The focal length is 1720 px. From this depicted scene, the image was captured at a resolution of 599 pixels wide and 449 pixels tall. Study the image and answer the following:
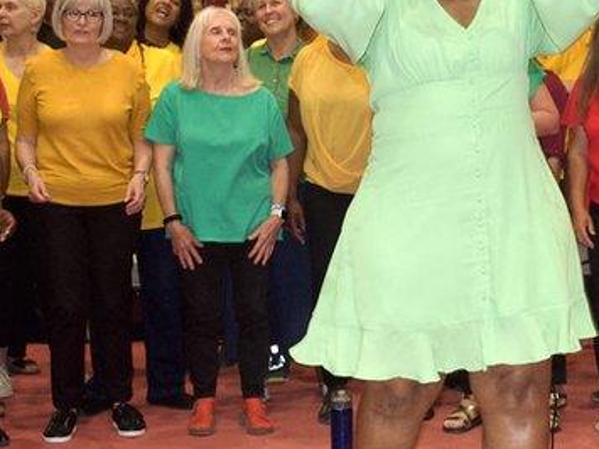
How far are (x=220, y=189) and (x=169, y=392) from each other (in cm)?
94

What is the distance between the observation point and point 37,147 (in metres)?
6.08

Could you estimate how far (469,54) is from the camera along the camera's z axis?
3.16 m

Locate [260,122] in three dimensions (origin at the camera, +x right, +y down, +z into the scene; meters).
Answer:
(-0.13, -0.35, 5.97)

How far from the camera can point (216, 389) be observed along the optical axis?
656cm

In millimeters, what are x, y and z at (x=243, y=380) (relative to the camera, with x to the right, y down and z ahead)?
(-196, 553, 6125)

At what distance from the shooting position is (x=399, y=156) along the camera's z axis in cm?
319

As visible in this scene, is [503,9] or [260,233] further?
[260,233]

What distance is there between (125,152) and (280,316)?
1.06 metres

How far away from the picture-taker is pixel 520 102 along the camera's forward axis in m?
3.23

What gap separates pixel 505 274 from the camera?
312 centimetres

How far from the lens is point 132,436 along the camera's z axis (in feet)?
19.6

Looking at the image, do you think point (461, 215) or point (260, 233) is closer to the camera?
point (461, 215)

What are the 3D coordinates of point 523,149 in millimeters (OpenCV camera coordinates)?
(419, -140, 3190)

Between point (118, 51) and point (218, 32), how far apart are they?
106 cm

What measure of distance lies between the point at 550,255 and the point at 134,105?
323 cm

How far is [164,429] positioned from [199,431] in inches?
8.1

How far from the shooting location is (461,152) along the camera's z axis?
314 centimetres

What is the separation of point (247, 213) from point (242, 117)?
13.2 inches

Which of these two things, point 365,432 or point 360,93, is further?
point 360,93

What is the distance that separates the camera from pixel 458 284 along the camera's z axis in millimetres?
3116
